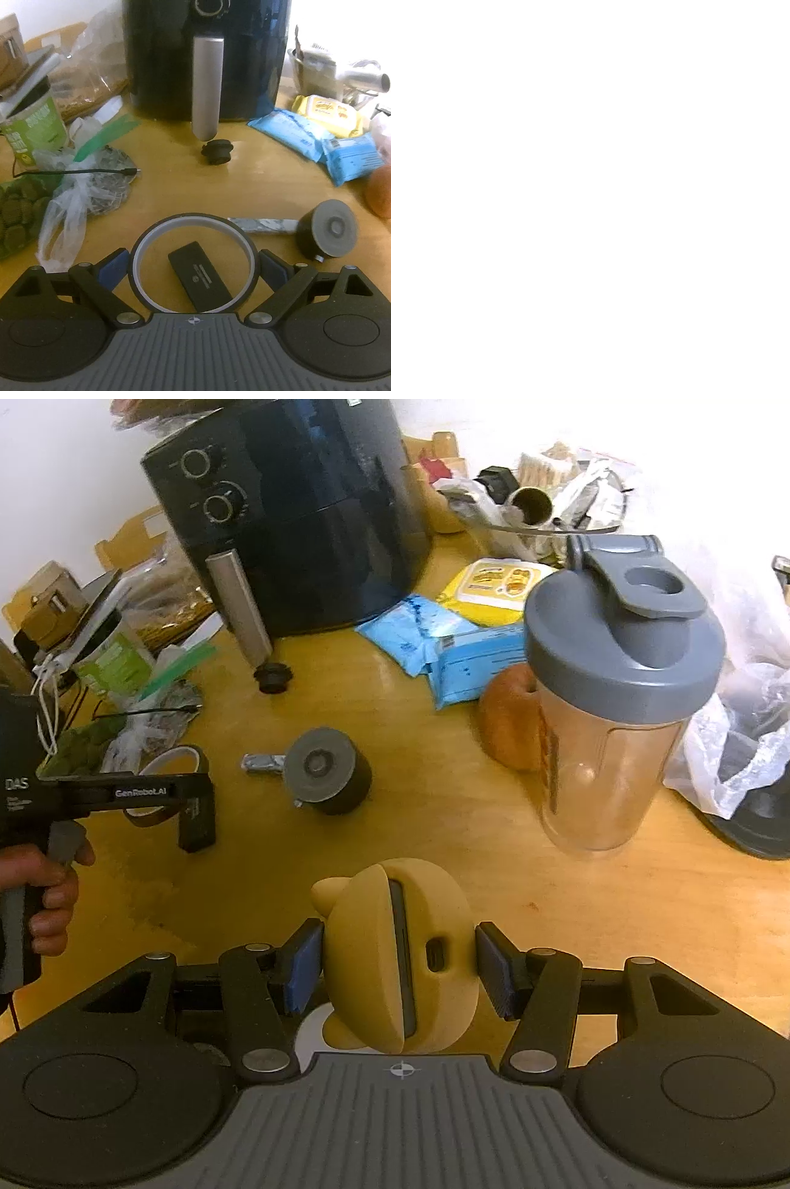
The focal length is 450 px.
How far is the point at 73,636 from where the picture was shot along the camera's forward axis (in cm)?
39.7

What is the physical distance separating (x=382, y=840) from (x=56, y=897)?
237 millimetres

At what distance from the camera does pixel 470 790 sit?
1.100ft

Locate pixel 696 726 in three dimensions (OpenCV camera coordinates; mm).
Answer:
(182, -44, 231)

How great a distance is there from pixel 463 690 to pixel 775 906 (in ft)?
0.968

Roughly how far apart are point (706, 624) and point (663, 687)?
39 mm

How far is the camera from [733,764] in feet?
0.737

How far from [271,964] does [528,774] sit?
0.271 metres

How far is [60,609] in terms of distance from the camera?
1.230 feet

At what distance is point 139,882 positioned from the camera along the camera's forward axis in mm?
366

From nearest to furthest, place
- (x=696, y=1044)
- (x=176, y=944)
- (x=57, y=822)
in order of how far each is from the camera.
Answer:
1. (x=696, y=1044)
2. (x=57, y=822)
3. (x=176, y=944)

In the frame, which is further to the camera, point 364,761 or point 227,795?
point 227,795

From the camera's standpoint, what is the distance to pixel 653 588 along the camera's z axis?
5.16 inches

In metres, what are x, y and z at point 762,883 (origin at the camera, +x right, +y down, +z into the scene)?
(0.256, 0.058, 0.236)

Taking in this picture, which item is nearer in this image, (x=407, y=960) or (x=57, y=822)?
(x=407, y=960)

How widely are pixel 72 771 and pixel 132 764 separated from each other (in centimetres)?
9.2

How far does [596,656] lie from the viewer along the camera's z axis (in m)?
0.148

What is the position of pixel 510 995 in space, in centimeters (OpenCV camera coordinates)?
(2.5, 4.3, 9.0)

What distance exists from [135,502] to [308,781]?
87.3 cm

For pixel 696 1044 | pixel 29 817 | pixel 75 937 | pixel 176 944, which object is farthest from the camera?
pixel 75 937

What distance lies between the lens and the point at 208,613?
1.958ft

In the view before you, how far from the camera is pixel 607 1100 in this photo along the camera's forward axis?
1.73 inches
